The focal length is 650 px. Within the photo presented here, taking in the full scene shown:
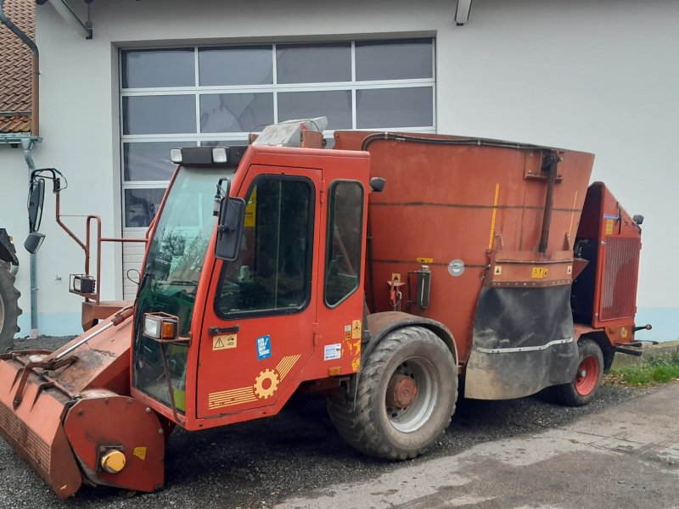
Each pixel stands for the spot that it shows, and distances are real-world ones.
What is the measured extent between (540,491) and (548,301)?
1.83 meters

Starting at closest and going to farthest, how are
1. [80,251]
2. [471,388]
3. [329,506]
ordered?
[329,506]
[471,388]
[80,251]

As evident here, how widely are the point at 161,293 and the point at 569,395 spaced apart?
4199 mm

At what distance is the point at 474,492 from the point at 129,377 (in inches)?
93.4

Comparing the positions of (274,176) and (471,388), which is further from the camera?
(471,388)

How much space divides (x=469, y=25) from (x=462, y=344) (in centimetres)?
552

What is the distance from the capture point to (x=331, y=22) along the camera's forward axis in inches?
360

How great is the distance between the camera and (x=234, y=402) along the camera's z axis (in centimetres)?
391

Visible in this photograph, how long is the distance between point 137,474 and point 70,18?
7.13 m

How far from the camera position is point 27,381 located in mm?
4375

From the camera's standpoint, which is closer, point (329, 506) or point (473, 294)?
point (329, 506)

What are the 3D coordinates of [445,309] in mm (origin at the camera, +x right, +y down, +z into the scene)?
(855, 443, 5270)

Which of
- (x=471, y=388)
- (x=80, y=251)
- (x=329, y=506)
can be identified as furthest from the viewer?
(x=80, y=251)

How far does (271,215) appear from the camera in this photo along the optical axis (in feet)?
13.1

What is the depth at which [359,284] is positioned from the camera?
14.5 feet

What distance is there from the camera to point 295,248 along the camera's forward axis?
4.11m

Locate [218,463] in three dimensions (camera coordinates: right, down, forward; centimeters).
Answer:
(-84, 146, 454)

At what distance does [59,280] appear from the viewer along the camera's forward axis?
29.7 feet

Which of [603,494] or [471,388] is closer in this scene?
[603,494]

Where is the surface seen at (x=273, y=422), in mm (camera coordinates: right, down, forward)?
(-557, 1419, 5512)

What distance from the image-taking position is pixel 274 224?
4016mm

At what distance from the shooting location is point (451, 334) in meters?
5.01

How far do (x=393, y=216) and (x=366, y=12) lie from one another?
197 inches
